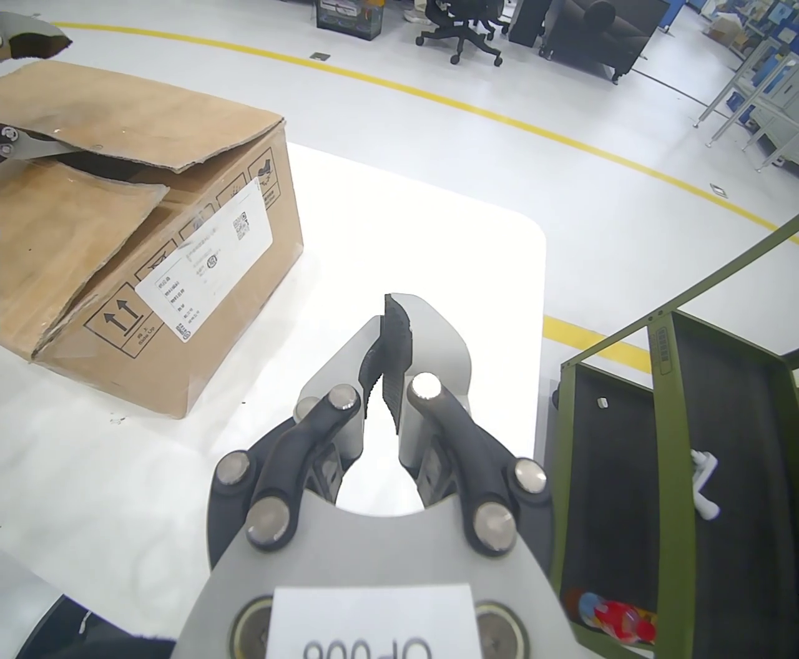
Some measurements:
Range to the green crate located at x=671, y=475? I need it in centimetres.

Its depth is about 46.5 centimetres.

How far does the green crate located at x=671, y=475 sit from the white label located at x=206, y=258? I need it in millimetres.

About 733 millimetres apart.

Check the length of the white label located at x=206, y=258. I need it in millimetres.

That's around 126 millimetres.

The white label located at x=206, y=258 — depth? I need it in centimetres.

The camera is 22.8 centimetres from the white label located at x=206, y=258.

